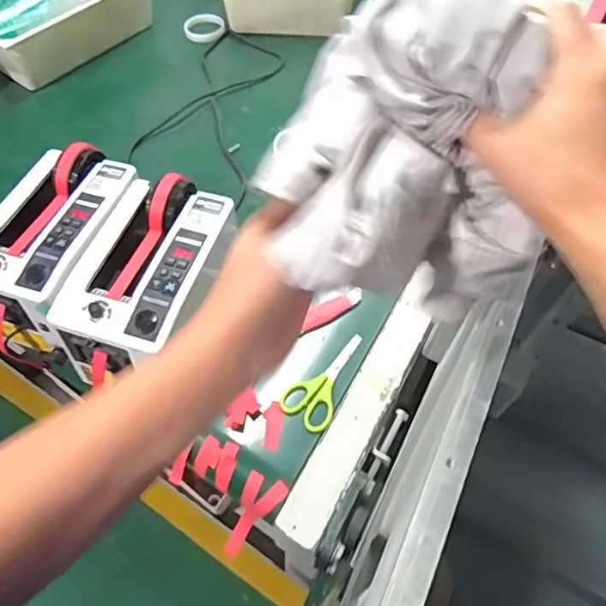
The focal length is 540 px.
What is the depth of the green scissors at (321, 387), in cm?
63.9
